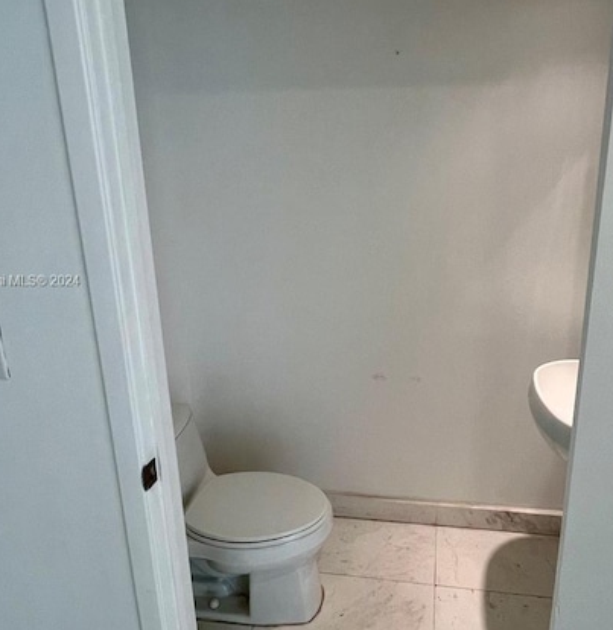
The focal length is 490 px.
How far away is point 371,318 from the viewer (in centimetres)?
183

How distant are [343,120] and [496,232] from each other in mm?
647

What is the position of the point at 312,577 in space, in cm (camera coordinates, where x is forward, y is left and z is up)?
(170, -3, -86)

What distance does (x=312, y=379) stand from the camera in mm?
1976

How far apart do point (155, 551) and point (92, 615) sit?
26 centimetres

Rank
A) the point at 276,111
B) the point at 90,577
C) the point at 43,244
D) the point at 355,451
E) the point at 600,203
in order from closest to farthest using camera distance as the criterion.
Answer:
the point at 600,203, the point at 43,244, the point at 90,577, the point at 276,111, the point at 355,451

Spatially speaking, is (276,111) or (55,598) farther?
(276,111)

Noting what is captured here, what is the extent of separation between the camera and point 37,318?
1013 mm

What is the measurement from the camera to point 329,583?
6.01ft

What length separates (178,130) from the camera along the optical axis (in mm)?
1791

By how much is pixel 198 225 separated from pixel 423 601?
1.54 m

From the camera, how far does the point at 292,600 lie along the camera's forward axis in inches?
65.8

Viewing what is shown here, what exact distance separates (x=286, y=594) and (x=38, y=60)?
1.59 metres

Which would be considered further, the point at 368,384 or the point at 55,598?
the point at 368,384

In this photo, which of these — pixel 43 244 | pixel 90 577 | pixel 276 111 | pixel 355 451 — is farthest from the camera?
pixel 355 451

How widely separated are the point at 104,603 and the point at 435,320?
1.24 meters

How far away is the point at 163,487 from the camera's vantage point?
3.71 ft

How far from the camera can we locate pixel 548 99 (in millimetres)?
1447

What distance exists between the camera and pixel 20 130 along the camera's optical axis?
0.89 m

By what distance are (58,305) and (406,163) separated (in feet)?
3.71

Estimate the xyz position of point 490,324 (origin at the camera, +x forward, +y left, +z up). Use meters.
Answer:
(1.73, -0.67, -0.03)

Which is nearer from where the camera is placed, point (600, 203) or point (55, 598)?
point (600, 203)

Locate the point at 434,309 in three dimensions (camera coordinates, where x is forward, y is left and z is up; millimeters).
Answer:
(1761, -473, 22)
